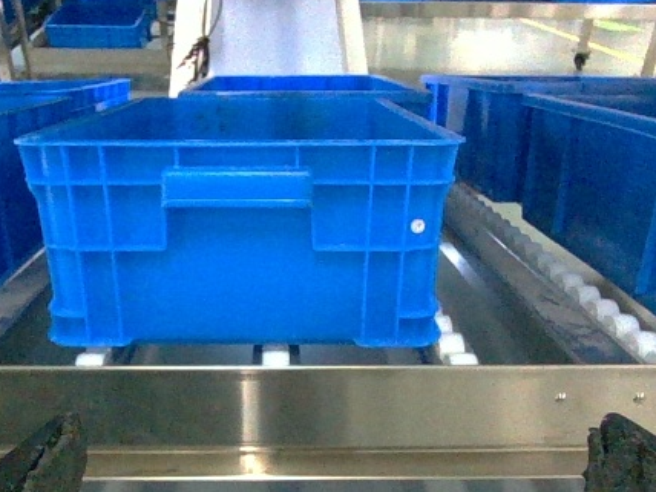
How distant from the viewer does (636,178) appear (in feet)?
2.05

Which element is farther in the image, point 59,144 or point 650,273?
point 650,273

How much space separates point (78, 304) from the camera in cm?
46.3

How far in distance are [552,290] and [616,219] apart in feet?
0.33

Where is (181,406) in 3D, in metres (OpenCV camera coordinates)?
(-0.099, 0.109, 0.404)

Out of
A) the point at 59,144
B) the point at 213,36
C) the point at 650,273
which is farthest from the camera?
the point at 213,36

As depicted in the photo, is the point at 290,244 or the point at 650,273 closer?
the point at 290,244

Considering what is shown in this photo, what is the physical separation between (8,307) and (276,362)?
0.767 ft

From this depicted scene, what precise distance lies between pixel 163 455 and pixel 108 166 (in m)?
0.21

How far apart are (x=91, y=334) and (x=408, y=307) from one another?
251 millimetres

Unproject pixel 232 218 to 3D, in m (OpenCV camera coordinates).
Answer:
(-0.070, -0.020, 0.449)

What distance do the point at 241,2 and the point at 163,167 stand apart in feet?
3.84

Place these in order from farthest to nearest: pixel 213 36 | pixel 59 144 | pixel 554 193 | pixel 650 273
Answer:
pixel 213 36 > pixel 554 193 > pixel 650 273 > pixel 59 144

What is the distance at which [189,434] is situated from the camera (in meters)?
0.41

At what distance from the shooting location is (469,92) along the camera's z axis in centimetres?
101.2

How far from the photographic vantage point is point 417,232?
0.47m

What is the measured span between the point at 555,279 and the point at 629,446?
23.94 inches

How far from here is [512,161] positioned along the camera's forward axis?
0.92 metres

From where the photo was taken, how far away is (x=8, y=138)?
61.7cm

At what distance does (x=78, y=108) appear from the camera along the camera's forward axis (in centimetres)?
88.2

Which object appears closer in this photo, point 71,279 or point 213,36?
point 71,279

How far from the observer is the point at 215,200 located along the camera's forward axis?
1.404 ft

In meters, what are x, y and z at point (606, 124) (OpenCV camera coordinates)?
(0.281, -0.121, 0.662)
